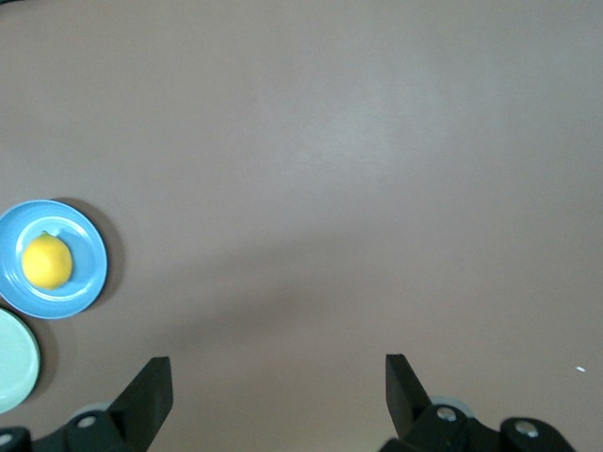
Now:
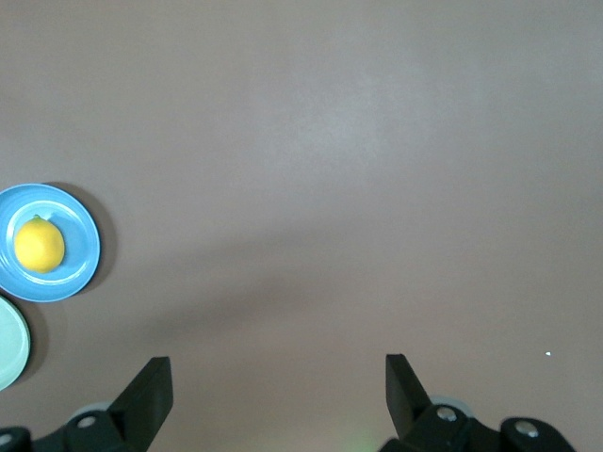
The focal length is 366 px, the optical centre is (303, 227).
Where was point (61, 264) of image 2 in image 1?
[69, 280]
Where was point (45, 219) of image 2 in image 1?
[53, 235]
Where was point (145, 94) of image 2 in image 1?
[150, 107]
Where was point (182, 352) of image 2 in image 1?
[192, 368]
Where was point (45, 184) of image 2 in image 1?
[53, 200]
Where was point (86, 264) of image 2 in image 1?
[93, 279]
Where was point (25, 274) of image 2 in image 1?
[34, 290]
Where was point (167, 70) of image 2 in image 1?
[171, 81]
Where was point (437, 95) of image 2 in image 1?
[450, 97]
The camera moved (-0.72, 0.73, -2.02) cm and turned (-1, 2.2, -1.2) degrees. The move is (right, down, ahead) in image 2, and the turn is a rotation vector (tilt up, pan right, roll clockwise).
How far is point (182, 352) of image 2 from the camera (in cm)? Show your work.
Match in image 1: (192, 368)
Lens distortion: small
Without the rotation = (192, 368) rotated by (1, -2.2, 1.2) degrees = (174, 360)
Disparity in x = 174 - 182 = -8 px, too small to triangulate
Depth by eye ≈ 64.9 cm
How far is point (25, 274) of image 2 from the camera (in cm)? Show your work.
Match in image 1: (34, 290)
Lens distortion: small
Without the rotation = (34, 290) rotated by (1, -2.2, 1.2) degrees = (11, 279)
Disparity in x = 11 - 25 = -14 px
Pixels from centre = 11 - 303 = -292 px
Depth = (focal length × move right - pixels from centre × move ahead) / disparity = (366 × (-0.72) - (-292) × (-2.02)) / (-14) = (-263.52 - 589.84) / (-14) = -853.36 / (-14) = 61.0 cm
